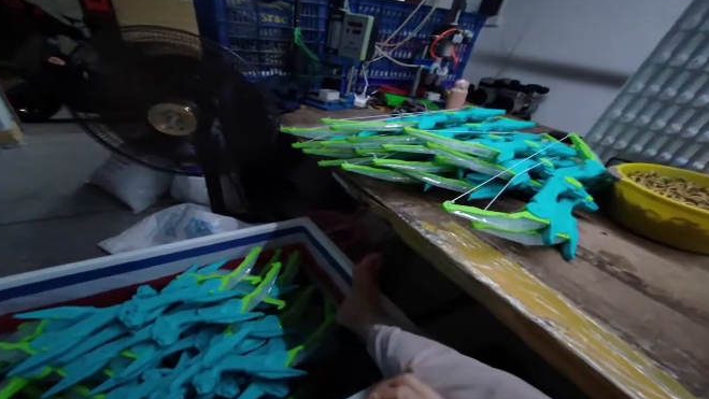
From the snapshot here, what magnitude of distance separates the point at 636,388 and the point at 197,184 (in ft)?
5.221

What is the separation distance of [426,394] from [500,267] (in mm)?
339

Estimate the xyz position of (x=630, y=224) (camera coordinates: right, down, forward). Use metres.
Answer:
(0.583, 0.070, 0.698)

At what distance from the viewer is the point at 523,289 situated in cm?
47.9

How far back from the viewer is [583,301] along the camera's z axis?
0.478 metres

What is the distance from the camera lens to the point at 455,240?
0.581 m

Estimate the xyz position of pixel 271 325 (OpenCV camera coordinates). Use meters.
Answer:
(-0.214, 0.431, 0.858)

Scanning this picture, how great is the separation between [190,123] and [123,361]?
0.754 meters

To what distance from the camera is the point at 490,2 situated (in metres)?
2.659

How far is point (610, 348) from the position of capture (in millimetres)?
404

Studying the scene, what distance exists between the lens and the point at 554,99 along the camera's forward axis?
2539mm

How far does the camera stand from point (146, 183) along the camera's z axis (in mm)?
1596

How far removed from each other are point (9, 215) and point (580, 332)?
222.4 centimetres

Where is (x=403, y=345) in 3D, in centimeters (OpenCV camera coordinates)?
(7.8, 30.8, 52.6)

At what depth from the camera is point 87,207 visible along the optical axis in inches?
65.78

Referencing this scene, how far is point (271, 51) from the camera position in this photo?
54.68 inches

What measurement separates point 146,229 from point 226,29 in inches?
43.31

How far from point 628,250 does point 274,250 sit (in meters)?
0.877
